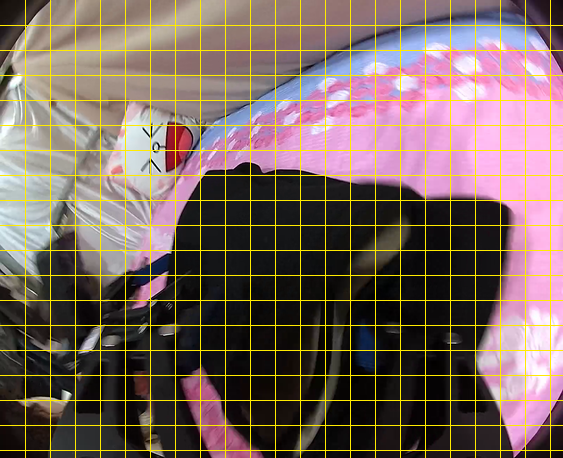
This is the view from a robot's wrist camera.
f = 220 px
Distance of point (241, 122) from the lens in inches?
19.7 inches

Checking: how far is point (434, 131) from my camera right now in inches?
5.5 inches

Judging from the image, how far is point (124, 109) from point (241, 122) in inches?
24.8 inches

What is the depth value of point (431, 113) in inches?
5.7 inches

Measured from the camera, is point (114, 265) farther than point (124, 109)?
yes

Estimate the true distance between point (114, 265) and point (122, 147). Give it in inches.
21.0 inches

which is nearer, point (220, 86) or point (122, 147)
point (220, 86)

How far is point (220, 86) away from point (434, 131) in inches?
19.3 inches

